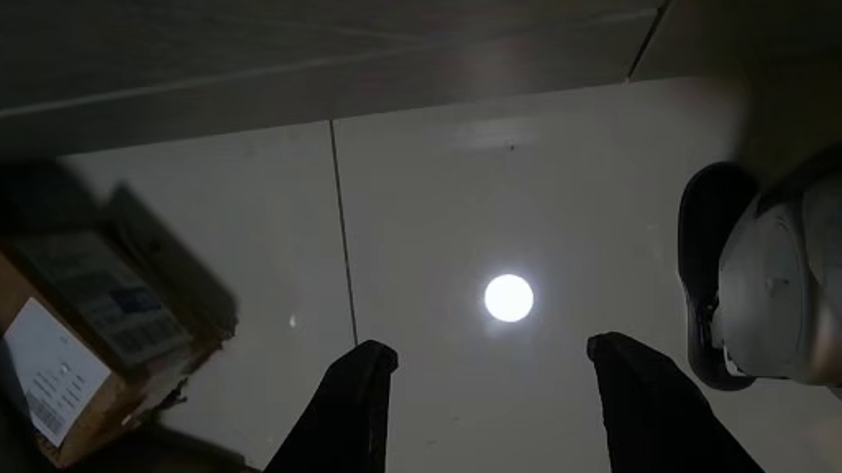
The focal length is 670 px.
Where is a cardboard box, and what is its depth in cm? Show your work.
Location: (89, 344)
Edges: (5, 393), (134, 264)
Size in the image = √((134 − 5)² + (393 − 264)²) = 182 px
Real size ≈ 16.3 cm
Distance = focal length × real size / size in the image = 670 × 16.3 / 182 = 60.0 cm
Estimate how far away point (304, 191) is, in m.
0.677
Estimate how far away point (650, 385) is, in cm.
8.6
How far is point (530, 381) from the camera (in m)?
0.654
